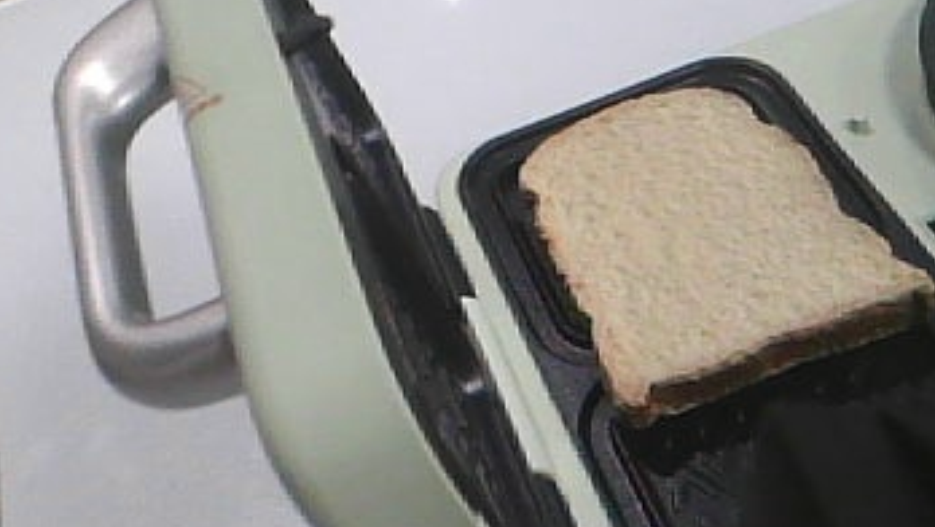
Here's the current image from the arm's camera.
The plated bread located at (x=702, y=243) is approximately 3.8 in in width.
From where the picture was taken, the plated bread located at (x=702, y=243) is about 18.1 in away.
